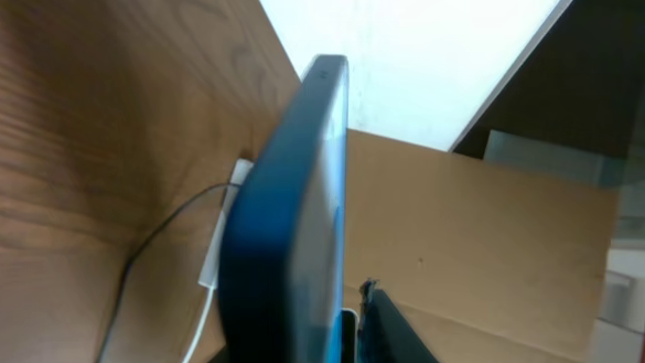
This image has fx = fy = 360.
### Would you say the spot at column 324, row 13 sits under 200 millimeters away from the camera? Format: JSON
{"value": false}

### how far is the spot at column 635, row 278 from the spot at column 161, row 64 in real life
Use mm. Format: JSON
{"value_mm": 3318}

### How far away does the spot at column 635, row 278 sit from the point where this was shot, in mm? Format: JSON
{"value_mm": 2488}

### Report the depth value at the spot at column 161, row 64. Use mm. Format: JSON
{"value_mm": 351}

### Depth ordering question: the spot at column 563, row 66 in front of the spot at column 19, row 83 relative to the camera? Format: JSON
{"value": false}

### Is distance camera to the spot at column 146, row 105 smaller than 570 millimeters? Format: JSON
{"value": true}

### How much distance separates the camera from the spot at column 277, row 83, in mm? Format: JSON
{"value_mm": 641}

